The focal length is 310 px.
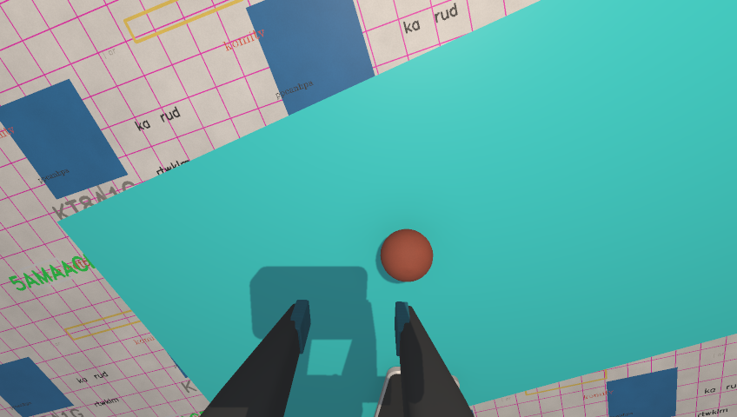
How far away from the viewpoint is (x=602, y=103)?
0.21 meters

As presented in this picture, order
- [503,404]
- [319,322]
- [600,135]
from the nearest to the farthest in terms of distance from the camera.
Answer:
[600,135], [319,322], [503,404]

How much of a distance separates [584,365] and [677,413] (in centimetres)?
13.0

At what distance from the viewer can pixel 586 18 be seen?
0.20 m

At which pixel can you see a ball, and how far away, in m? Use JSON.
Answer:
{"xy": [407, 255], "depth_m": 0.215}

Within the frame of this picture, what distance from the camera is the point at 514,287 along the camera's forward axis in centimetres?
26.8

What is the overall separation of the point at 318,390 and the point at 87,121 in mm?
306

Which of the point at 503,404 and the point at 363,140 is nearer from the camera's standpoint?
the point at 363,140

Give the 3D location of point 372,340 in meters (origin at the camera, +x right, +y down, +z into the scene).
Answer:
(0.004, 0.124, 0.291)

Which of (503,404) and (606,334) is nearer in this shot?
(606,334)

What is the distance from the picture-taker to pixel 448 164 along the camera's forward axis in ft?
0.75

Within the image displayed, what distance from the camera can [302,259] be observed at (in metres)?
0.26

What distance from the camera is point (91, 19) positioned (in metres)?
0.20

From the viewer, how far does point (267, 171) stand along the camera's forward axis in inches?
9.19

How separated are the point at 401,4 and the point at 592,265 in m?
0.25

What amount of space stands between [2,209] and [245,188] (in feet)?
0.66

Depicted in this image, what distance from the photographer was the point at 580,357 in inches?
11.63

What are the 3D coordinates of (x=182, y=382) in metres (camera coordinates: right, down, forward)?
(-0.189, 0.177, 0.314)
